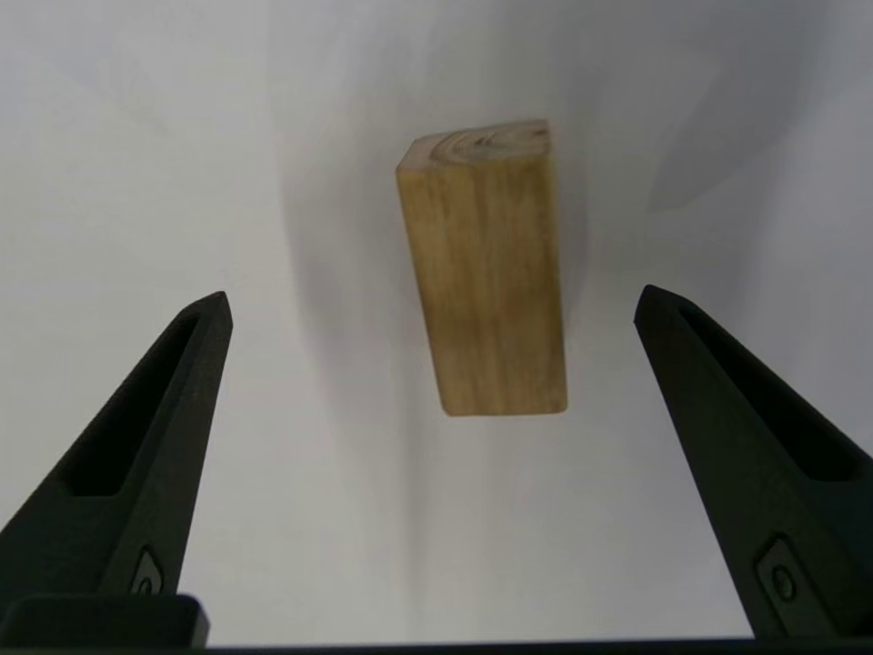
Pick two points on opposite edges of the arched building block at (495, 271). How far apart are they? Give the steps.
Real size ≈ 2.7 cm
Endpoints: (416, 280), (558, 265)
Apparent size = √((558 - 416)² + (280 - 265)²) = 143 px
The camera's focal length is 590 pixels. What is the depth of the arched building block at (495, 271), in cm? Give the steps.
Distance = focal length × real size / apparent size = 590 × 2.7 / 143 = 11.1 cm
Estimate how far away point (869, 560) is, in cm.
6.5
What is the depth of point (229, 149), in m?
0.14
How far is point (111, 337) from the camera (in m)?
0.18
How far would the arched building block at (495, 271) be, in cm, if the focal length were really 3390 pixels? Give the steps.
Distance = focal length × real size / apparent size = 3390 × 2.7 / 143 = 64.0 cm
